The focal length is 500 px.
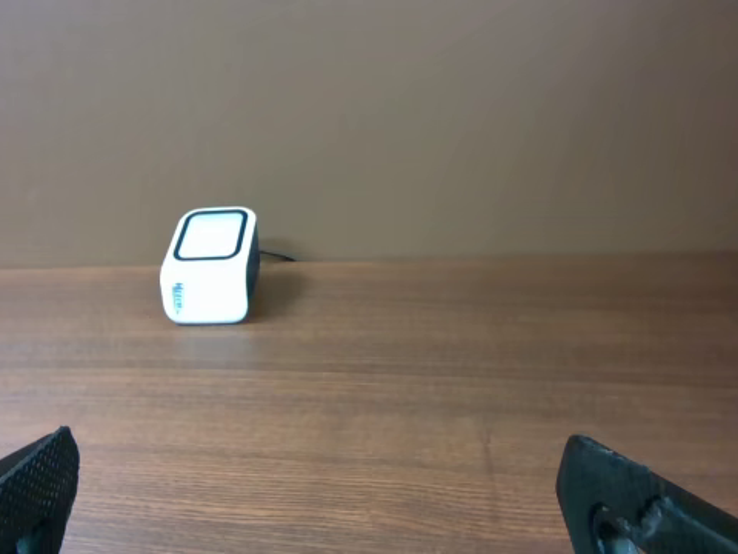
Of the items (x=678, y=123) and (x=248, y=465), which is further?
(x=678, y=123)

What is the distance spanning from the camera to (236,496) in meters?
0.308

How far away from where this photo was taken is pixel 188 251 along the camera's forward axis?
503 mm

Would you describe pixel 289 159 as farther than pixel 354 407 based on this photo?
Yes

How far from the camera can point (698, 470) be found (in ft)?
1.078

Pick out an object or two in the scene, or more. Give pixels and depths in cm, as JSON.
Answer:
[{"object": "scanner", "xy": [209, 265], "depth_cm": 48.6}]

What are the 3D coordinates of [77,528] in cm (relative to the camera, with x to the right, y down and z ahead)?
(-17.7, 15.3, 28.5)

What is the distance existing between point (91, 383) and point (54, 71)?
377mm

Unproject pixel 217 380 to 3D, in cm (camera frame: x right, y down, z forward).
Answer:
(-13.0, 8.9, 41.5)

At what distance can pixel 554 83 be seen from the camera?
548 millimetres

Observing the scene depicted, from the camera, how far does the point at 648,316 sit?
49.6 centimetres

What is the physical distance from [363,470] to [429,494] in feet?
0.147

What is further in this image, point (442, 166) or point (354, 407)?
point (442, 166)

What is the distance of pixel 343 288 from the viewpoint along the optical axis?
0.565 metres

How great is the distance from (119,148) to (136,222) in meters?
0.096

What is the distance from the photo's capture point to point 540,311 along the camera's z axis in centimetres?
50.8

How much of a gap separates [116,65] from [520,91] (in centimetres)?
45.1

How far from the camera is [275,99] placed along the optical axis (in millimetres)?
555
